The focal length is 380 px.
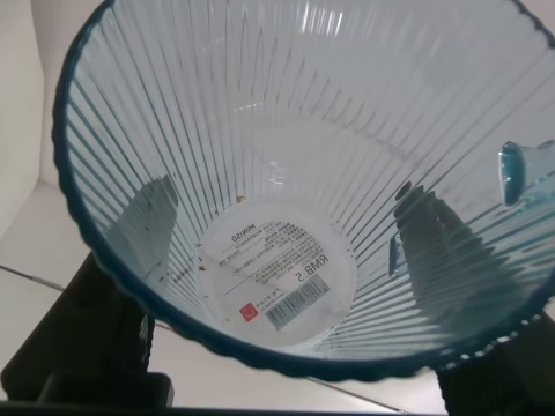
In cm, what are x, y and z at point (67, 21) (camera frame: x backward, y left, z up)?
(-30.5, 17.7, 15.8)

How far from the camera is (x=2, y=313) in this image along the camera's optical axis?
0.482 m

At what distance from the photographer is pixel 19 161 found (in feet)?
1.444

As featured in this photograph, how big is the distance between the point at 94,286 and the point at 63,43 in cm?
33.9

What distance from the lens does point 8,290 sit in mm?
495

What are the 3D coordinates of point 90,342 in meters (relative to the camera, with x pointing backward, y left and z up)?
(-0.068, 0.035, -0.026)

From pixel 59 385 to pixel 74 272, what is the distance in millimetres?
568

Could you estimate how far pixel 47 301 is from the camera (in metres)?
0.518

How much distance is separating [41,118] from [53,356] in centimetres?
47.0

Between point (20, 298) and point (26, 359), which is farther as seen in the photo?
point (20, 298)

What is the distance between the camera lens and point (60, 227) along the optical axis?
564 millimetres

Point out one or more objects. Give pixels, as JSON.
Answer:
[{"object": "cup", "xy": [325, 184]}]

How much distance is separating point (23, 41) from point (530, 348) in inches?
15.19

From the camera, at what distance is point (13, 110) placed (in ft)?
1.144

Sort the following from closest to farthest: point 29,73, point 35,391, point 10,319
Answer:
point 35,391
point 29,73
point 10,319

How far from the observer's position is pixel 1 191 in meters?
0.433

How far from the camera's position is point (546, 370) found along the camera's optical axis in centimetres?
7.2
